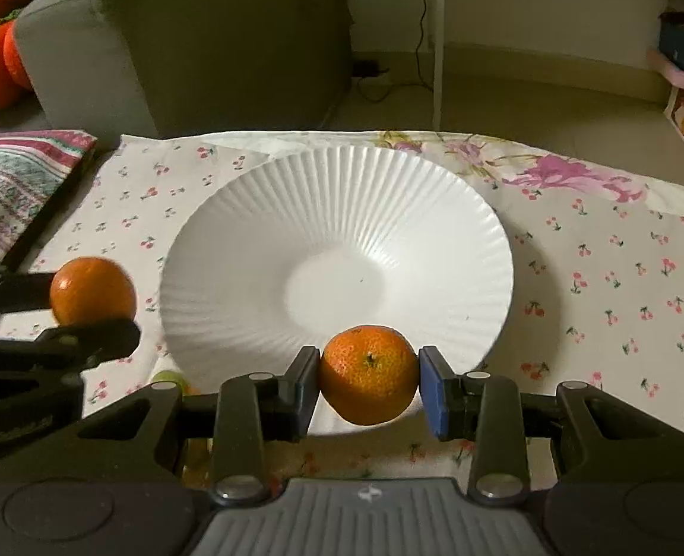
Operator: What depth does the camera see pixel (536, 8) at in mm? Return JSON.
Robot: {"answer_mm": 940}
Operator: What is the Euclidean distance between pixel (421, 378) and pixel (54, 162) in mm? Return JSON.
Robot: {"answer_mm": 441}
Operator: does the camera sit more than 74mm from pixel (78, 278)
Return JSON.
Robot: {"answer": true}
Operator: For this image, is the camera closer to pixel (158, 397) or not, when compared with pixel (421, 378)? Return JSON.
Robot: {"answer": true}
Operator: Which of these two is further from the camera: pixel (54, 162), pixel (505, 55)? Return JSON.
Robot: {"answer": "pixel (505, 55)"}
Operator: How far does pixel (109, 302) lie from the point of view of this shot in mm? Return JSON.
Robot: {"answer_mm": 174}
